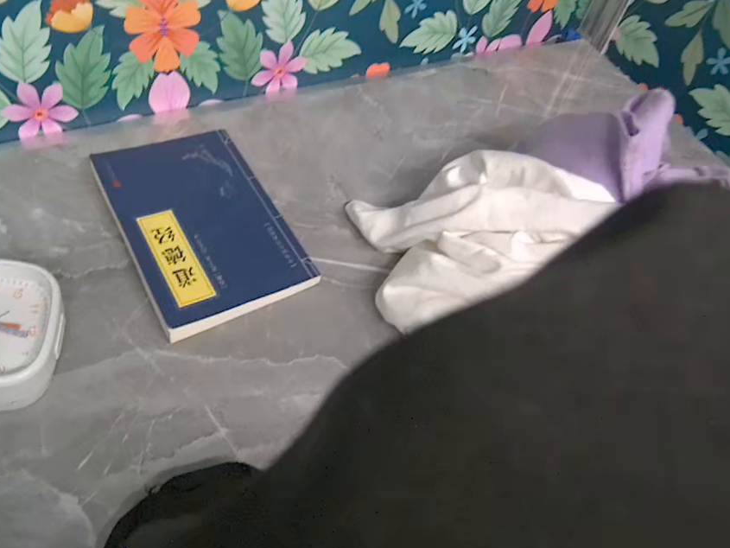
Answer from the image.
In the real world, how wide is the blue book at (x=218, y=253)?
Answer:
About 12.6 centimetres.
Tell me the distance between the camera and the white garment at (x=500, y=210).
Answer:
40.7 centimetres from the camera.
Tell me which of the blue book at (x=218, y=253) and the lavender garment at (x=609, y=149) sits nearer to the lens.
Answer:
The lavender garment is closer to the camera.
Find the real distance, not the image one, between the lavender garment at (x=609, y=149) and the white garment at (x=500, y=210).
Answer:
Close to 8.0 centimetres.
